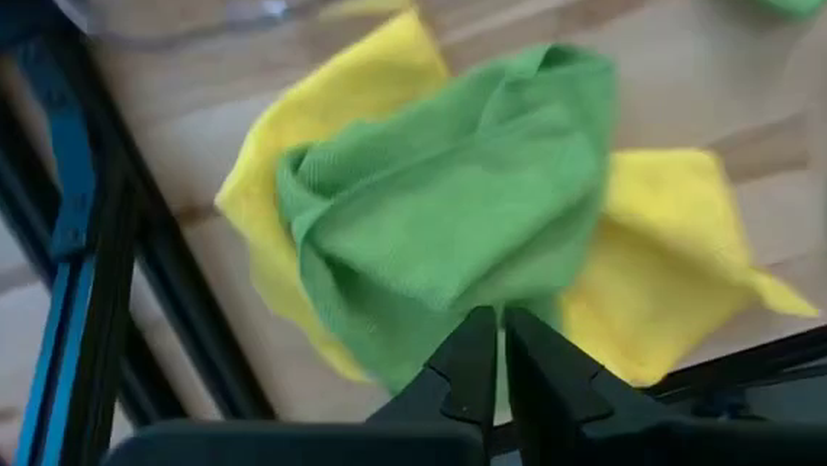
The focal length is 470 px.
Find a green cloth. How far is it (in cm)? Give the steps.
Location: (440, 203)
Endpoints: (303, 285), (608, 157)
Size in the image = √((608 - 303)² + (285 - 157)²) = 331 px
Physical size ≈ 15.3 cm
Depth = focal length · physical size / size in the image = 470 · 15.3 / 331 = 21.7 cm
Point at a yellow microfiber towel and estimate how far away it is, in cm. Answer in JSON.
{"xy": [666, 282], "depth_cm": 25.6}
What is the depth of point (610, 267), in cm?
26.0
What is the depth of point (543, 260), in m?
0.225
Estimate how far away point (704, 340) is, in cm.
29.0
